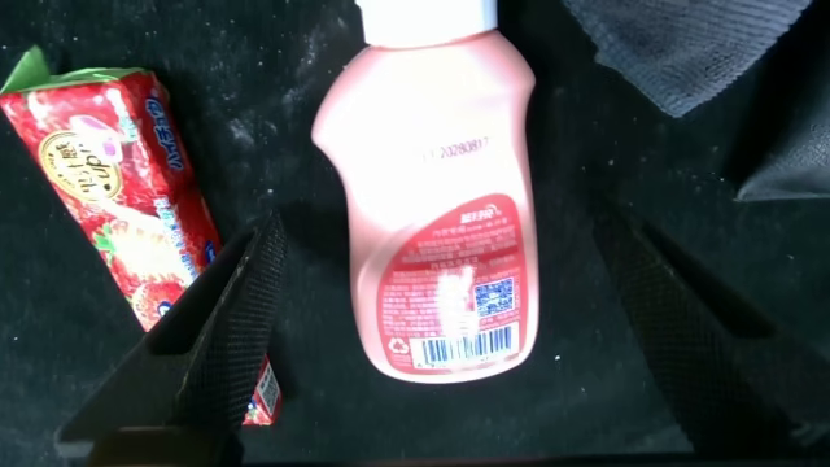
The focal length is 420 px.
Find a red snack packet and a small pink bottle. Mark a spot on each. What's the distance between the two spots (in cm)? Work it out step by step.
Red snack packet: at (87, 116), depth ≈ 9.5 cm
Small pink bottle: at (419, 131), depth ≈ 9.1 cm
Difference across the image ≈ 7.6 cm
Depth difference = 9.5 - 9.1 = 0.4 cm
Distance = sqrt(difference across the image^2 + depth difference^2) = sqrt(7.6^2 + 0.4^2) = 7.6 cm
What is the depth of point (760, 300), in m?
0.152
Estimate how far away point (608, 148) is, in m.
0.121
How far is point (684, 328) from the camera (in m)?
0.083
